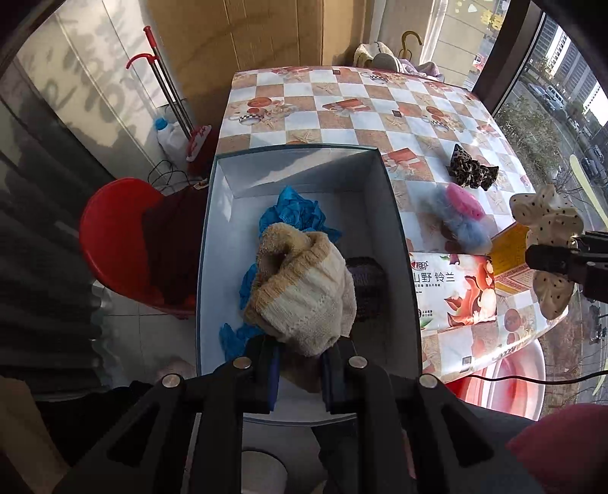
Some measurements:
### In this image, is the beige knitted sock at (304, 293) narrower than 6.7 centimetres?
Yes

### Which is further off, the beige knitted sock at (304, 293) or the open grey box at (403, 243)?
I'd go with the open grey box.

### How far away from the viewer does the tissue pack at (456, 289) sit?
The camera is 23 centimetres from the tissue pack at (456, 289).

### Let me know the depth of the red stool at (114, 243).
Somewhere near 44 centimetres.

